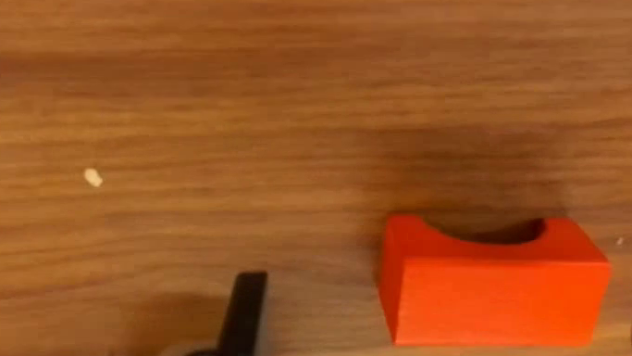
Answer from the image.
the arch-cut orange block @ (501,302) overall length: 6.4 cm
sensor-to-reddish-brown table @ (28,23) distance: 17.5 cm
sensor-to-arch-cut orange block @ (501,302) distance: 18.5 cm
